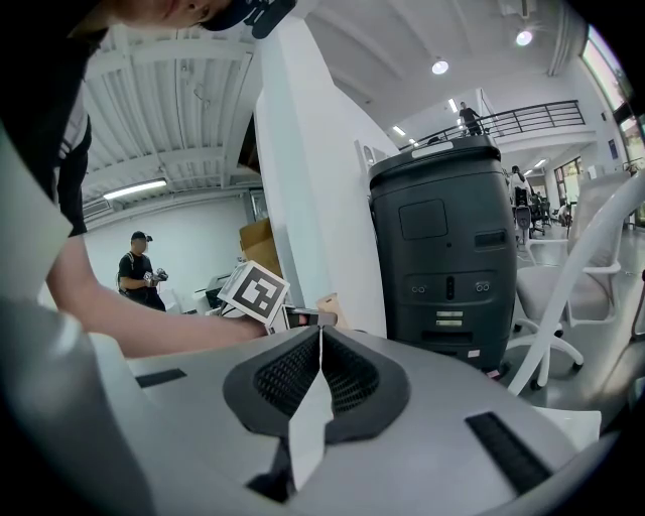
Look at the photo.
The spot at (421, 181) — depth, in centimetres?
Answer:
42.2 centimetres
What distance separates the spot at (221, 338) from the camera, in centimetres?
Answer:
16.6 centimetres
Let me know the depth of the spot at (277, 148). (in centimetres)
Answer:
45.9 centimetres
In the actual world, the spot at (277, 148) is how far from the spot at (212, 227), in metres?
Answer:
3.660 metres
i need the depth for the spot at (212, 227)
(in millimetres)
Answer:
3125 millimetres
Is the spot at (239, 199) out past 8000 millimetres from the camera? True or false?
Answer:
False
